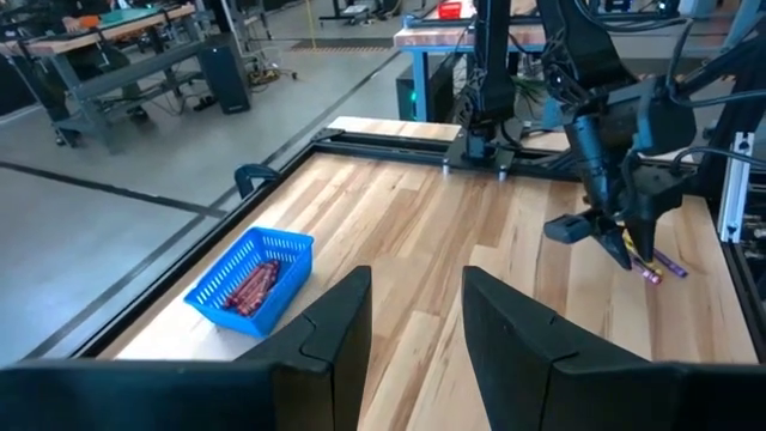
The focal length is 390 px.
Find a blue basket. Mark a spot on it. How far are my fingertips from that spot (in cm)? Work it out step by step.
Where the fingertips would meet: pixel (421, 286), depth ≈ 11.0 cm
Blue basket: pixel (265, 244), depth ≈ 58.6 cm
Ahead = object depth - fingertip depth = 58.6 - 11.0 = 47.6 cm
Right of the fingertips ≈ -19.2 cm
Down from the fingertips ≈ 2.0 cm
Straight-line distance = √(ahead² + right² + down²) = √(47.6² + (-19.2)² + 2.0²) = 51.4 cm
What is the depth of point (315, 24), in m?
5.945
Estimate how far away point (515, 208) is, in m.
0.640
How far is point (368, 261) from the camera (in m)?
0.581
